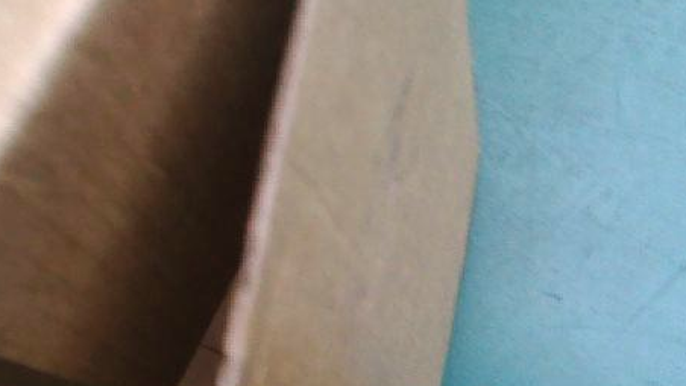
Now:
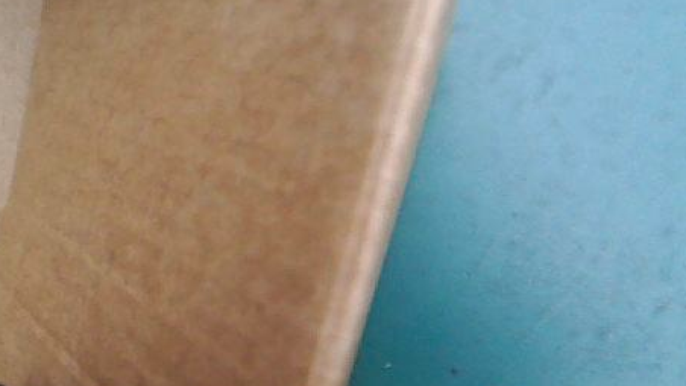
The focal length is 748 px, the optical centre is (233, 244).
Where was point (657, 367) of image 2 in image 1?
out of view
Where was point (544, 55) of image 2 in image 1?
out of view
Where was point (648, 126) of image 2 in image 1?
out of view
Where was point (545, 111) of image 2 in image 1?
out of view
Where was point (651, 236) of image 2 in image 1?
out of view
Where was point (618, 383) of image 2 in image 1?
out of view
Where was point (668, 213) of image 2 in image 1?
out of view
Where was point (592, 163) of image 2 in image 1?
out of view
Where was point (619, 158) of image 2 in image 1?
out of view
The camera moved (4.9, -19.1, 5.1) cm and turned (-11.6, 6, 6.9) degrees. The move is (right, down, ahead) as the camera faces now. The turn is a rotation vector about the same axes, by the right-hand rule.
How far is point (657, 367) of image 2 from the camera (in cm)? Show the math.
Same point in image 1: out of view, so can't triangulate
Estimated depth ≈ 17.2 cm
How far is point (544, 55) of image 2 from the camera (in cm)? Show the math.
Same point in image 1: out of view, so can't triangulate
Estimated depth ≈ 17.6 cm
